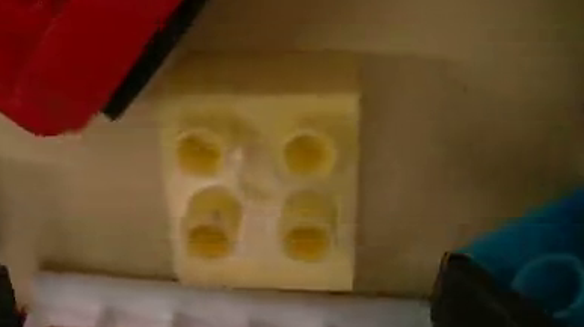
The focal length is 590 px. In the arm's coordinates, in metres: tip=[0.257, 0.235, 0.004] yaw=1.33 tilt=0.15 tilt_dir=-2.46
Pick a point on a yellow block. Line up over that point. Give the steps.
Yellow block: pixel (261, 171)
Spot straight below the gripper: (228, 268)
Gap right in the image ≈ 0.006 m
Gap up in the image ≈ 0.019 m
Image right, in the arm's axes = (cos(yaw), sin(yaw)) = (cos(1.33), sin(1.33)) = (0.238, 0.971)
Image up, in the arm's axes = (-sin(yaw), cos(yaw)) = (-0.971, 0.238)
Move = gap right · image right + gap up · image up = 0.006 · (0.238, 0.971) + 0.019 · (-0.971, 0.238) = (-0.017, 0.010) m
New position = tip + move = (0.257, 0.235) + (-0.017, 0.010) = (0.240, 0.245) m
Length of the move = √((-0.017)² + 0.010²) = 0.01972 m
Lined up to begin with (within 0.02 m)? 0.01972 < 0.02, so yes
